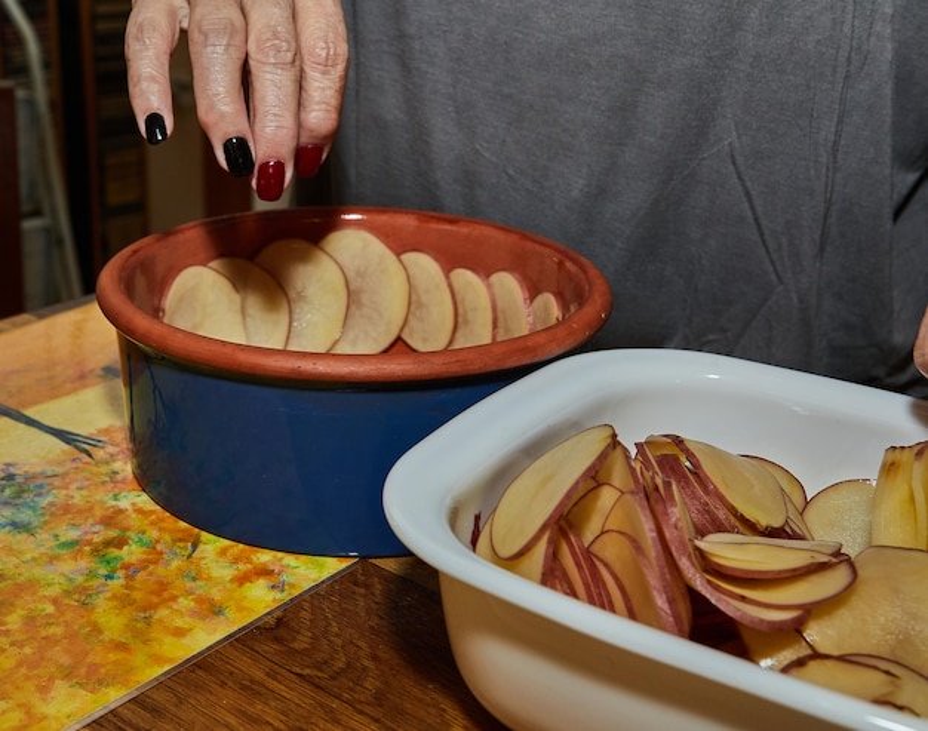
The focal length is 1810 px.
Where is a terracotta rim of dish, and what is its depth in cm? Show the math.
Location: (350, 362)
Edge pixels: (114, 326), (595, 331)
Apparent size = √((595 − 114)² + (331 − 326)²) = 481 px
True size ≈ 19.2 cm
Depth = focal length × true size / apparent size = 1810 × 19.2 / 481 = 72.2 cm
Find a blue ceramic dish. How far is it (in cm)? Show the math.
Location: (310, 405)
Edge pixels: (132, 436), (608, 289)
Apparent size = √((608 − 132)² + (436 − 289)²) = 498 px
True size ≈ 20.4 cm
Depth = focal length × true size / apparent size = 1810 × 20.4 / 498 = 74.1 cm
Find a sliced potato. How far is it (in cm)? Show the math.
Location: (790, 584)
Edge pixels: (716, 587), (856, 576)
Apparent size = √((856 − 716)² + (587 − 576)²) = 140 px
True size ≈ 4.7 cm
Depth = focal length × true size / apparent size = 1810 × 4.7 / 140 = 60.8 cm
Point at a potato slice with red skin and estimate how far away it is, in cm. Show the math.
Location: (697, 571)
Edge pixels: (650, 494), (774, 630)
Apparent size = √((774 − 650)² + (630 − 494)²) = 184 px
True size ≈ 6.2 cm
Depth = focal length × true size / apparent size = 1810 × 6.2 / 184 = 61.0 cm
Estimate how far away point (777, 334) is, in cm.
94.2
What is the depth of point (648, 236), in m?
0.958
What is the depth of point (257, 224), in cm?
88.6
